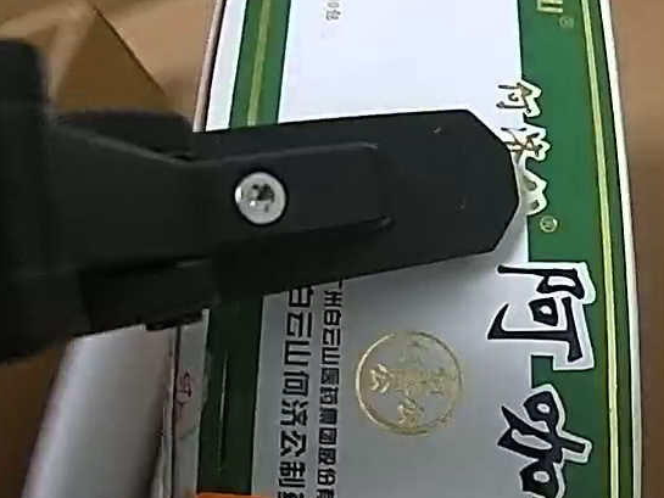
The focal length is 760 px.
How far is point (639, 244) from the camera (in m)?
0.23
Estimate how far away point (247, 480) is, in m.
0.10
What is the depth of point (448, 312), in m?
0.11
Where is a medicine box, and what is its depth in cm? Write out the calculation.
Location: (423, 417)
Opposite edges: (175, 422), (637, 436)
Size in pixels = sqrt((637 - 175)^2 + (436 - 422)^2) = 462 px
Real size ≈ 6.7 cm
Distance = focal length * real size / size in pixels = 760 * 6.7 / 462 = 11.0 cm
